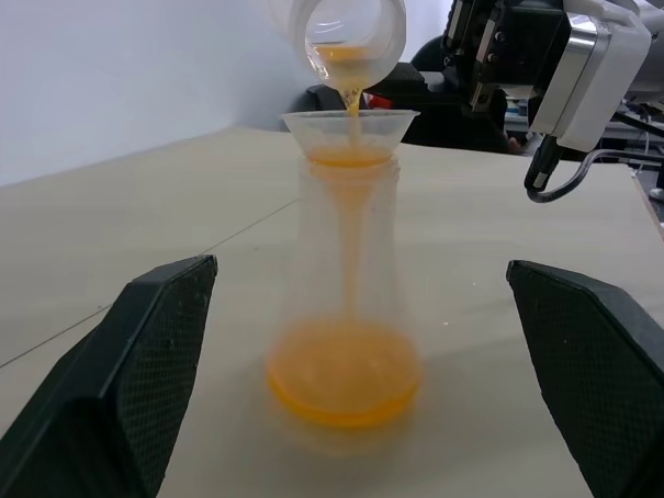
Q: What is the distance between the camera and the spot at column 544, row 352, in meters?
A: roughly 0.085 m
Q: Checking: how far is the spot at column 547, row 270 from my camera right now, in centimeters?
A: roughly 8.8 cm
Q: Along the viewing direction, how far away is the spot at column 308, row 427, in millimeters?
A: roughly 209 mm
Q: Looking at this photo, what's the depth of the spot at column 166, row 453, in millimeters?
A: roughly 72 mm
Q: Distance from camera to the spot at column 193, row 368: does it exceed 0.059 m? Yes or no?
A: yes
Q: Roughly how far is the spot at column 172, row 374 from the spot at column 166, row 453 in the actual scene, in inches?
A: roughly 0.5 in
